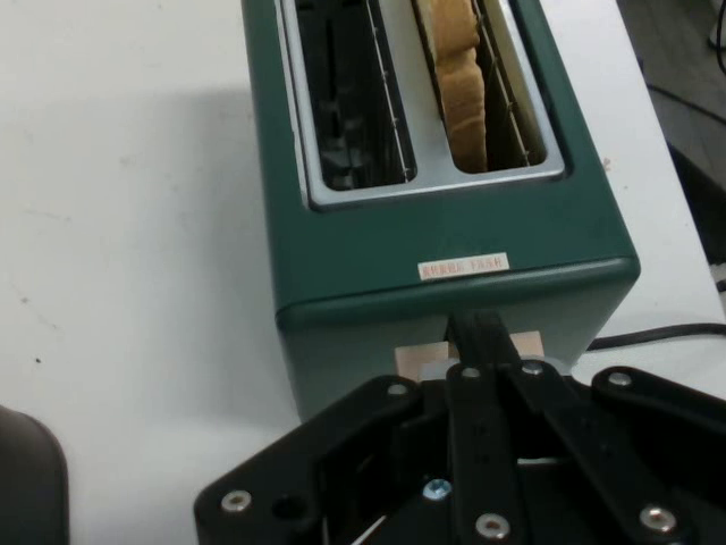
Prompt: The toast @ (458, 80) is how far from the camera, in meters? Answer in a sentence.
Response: The toast @ (458, 80) lies at roughly 0.248 meters from the camera.

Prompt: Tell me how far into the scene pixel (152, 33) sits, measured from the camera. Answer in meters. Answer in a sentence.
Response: The depth of pixel (152, 33) is 0.492 meters.

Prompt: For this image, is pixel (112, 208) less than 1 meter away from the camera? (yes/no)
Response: yes

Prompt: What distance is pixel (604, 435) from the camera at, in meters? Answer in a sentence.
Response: The distance from the camera to pixel (604, 435) is 0.116 meters.

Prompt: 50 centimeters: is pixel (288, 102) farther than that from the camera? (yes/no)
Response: no

